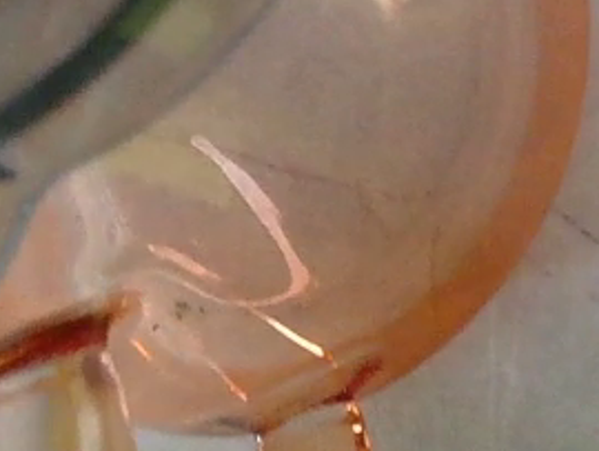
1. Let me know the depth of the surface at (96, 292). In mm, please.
145 millimeters
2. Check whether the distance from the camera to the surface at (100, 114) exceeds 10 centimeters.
yes
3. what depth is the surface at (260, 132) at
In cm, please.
13.5 centimeters
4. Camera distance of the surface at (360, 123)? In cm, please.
12.8 centimeters
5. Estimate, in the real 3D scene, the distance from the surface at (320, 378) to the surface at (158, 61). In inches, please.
2.3 inches
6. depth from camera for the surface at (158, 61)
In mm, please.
144 millimeters
